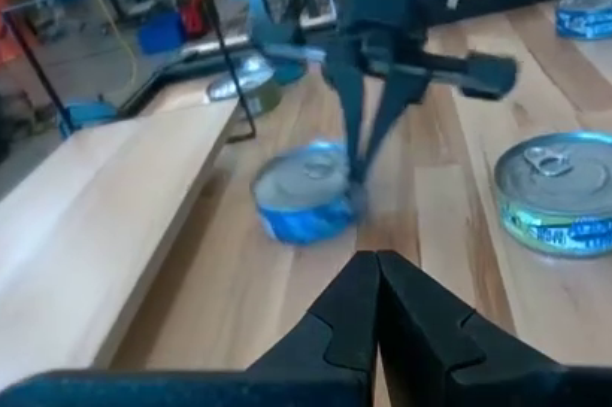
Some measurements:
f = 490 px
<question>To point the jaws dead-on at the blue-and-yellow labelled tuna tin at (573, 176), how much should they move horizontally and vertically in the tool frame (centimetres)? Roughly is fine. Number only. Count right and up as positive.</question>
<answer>(+13, -3)</answer>
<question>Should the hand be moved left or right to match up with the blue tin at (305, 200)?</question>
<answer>left</answer>
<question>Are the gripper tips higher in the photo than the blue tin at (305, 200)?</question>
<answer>no</answer>
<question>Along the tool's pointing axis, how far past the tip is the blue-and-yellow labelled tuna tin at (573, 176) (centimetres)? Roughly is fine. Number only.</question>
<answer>17</answer>
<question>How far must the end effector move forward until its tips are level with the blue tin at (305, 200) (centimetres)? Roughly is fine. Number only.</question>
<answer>22</answer>
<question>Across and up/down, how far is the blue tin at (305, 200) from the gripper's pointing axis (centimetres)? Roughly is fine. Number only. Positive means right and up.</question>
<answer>(-3, -7)</answer>
